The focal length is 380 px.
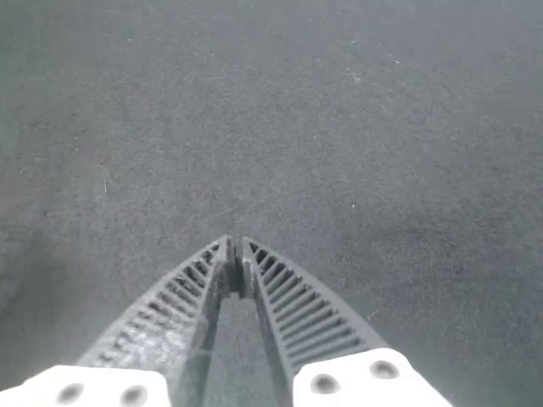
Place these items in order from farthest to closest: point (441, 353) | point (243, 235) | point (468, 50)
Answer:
1. point (468, 50)
2. point (243, 235)
3. point (441, 353)

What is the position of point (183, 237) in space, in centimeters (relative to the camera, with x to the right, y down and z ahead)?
(-4.4, 2.2, 20.5)

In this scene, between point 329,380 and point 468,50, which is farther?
point 468,50

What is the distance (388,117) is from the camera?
22.0 centimetres

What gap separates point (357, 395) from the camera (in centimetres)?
7.3

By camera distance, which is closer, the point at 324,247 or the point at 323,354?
the point at 323,354

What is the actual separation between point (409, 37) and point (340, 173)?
104 mm

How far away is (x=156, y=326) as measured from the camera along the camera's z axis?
93 millimetres

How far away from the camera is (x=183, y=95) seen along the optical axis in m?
0.242

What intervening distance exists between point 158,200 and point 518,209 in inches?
7.38

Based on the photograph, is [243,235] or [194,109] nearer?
[243,235]

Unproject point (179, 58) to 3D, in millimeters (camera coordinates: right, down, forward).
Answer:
(-57, -92, 255)

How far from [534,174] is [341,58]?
12.5 cm

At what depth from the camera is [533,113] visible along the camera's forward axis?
0.212 m

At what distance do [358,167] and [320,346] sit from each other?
137mm

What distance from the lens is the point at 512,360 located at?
0.550 ft

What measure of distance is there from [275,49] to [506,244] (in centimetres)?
17.3

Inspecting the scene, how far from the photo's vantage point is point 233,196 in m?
0.211

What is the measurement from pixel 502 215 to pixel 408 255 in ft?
0.169

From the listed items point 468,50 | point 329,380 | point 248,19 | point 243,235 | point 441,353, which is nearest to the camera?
point 329,380

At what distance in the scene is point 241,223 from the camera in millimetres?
205

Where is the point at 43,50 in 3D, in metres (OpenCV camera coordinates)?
(-0.157, -0.103, 0.272)

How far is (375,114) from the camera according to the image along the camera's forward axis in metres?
0.222
